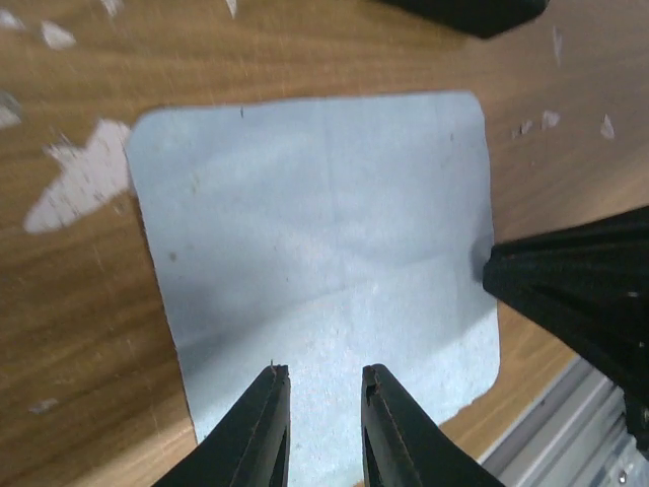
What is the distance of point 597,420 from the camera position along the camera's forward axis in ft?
0.87

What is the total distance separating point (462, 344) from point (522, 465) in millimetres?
105

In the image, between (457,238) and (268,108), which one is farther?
(457,238)

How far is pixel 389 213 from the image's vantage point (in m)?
0.14

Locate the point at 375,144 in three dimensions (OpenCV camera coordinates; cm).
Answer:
(1.8, -3.6, 13.8)

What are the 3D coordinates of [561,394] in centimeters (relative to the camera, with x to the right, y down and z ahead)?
(15.1, 9.3, 25.0)

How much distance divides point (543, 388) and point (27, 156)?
0.813 feet

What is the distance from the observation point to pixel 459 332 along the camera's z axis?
172mm

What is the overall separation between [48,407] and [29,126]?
0.208 ft

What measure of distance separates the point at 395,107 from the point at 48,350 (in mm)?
127

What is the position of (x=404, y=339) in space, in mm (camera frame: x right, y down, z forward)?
(31, 35, 153)

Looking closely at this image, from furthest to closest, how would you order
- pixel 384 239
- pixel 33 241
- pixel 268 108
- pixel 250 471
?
pixel 384 239 > pixel 268 108 > pixel 33 241 > pixel 250 471

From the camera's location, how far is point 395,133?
0.14m

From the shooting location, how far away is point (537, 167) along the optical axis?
0.646 ft

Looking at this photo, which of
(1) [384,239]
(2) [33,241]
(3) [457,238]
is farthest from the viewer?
(3) [457,238]

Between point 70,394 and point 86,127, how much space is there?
63 mm

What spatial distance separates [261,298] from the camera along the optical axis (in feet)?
0.39

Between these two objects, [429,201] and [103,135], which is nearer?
[103,135]

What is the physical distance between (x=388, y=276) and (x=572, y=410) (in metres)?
0.19

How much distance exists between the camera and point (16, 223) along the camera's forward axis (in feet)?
0.28

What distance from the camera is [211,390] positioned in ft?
0.37

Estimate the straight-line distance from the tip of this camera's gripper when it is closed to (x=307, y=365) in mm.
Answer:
36

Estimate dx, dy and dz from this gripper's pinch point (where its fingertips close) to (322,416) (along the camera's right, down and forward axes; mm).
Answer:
(-1, 23, 40)

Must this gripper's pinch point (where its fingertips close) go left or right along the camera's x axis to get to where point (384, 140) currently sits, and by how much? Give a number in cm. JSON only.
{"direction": "right", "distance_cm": 2.1}

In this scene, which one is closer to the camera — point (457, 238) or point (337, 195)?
point (337, 195)

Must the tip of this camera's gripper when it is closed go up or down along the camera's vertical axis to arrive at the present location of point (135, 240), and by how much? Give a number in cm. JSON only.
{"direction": "up", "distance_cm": 3.6}

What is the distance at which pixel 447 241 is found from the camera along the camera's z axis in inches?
6.43
